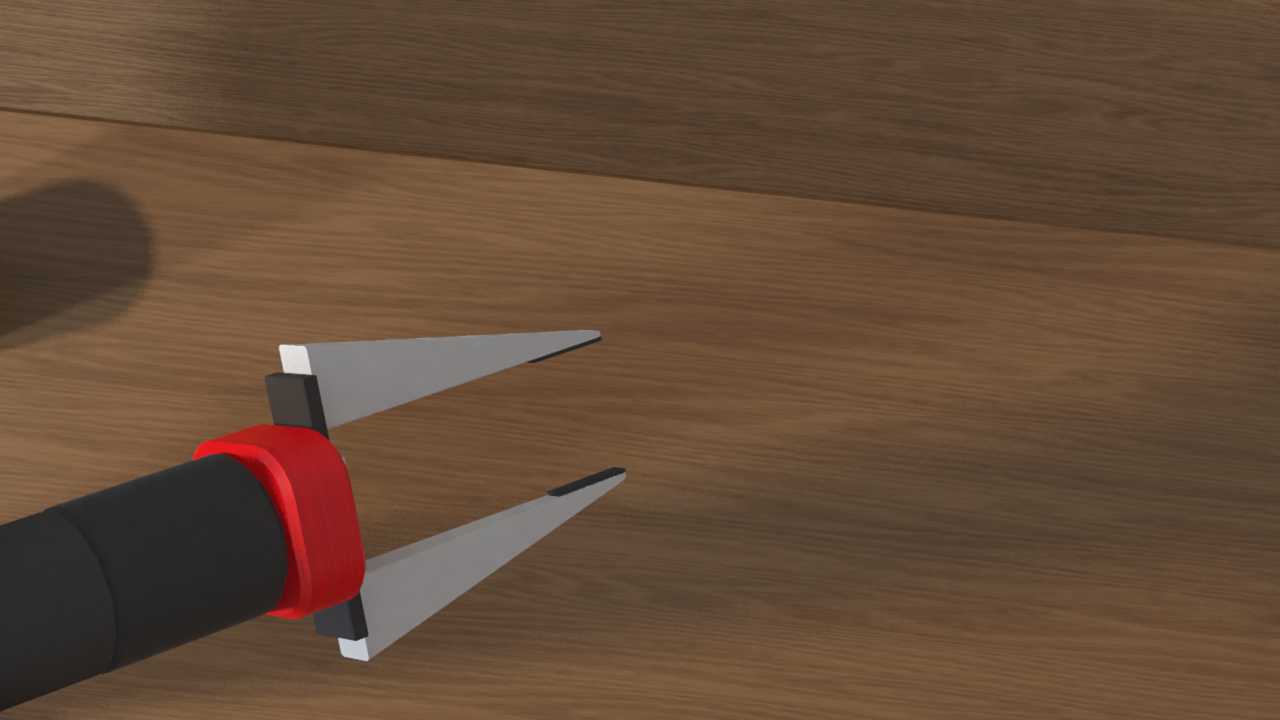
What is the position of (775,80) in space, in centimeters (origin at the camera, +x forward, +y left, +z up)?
(209.9, -9.7, 20.0)

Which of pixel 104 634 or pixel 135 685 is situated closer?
pixel 104 634

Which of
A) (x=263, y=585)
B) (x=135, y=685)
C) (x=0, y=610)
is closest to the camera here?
(x=0, y=610)

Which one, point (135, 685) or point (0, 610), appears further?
point (135, 685)

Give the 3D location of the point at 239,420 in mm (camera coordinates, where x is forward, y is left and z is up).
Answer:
(1378, 188, -28)

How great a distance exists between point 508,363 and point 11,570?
0.659 ft

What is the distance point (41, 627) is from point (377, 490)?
1.725 feet

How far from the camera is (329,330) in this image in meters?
1.379

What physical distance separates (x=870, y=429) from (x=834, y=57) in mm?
763

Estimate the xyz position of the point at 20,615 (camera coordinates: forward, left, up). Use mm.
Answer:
(851, 179, -74)

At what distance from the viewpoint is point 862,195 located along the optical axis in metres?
2.097

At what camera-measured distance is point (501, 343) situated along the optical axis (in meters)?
0.985

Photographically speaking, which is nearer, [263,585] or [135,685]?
[263,585]

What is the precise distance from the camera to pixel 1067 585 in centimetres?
137.7

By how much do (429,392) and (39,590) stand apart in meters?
0.162

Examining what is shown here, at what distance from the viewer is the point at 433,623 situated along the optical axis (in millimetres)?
1376

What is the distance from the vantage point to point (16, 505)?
4.518 feet

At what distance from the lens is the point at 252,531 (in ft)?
2.951

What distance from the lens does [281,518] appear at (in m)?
0.909

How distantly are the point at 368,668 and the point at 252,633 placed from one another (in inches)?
2.24

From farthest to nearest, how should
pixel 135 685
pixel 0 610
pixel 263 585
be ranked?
pixel 135 685 → pixel 263 585 → pixel 0 610

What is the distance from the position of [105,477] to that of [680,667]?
0.284 m

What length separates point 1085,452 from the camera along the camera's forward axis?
1378 millimetres
